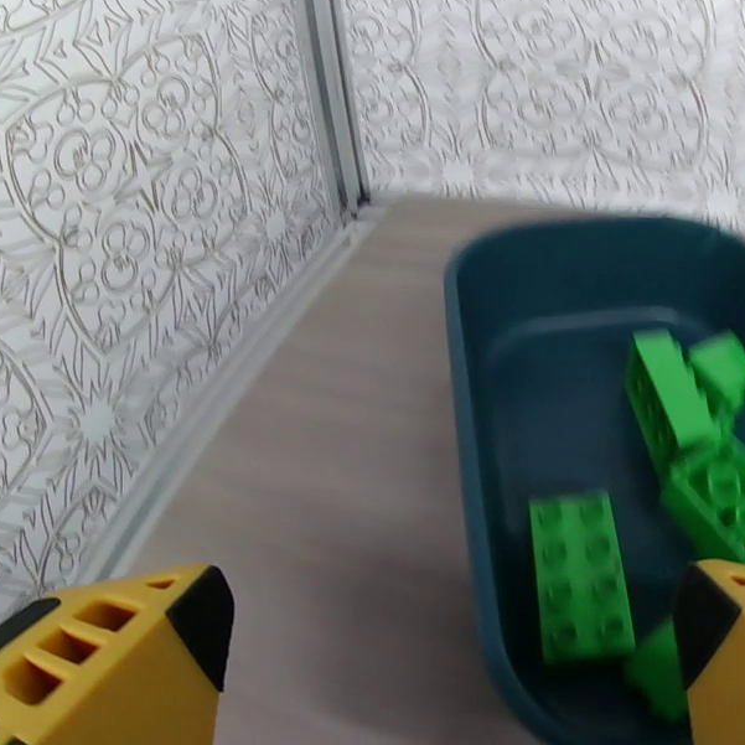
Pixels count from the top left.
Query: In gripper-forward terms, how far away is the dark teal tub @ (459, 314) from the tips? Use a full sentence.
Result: Along where the gripper points, the separation between its tips and the dark teal tub @ (459, 314) is 0.136 m.
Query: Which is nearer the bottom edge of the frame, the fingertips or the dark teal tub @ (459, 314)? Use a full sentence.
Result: The fingertips are nearer the bottom of the frame than the dark teal tub @ (459, 314).
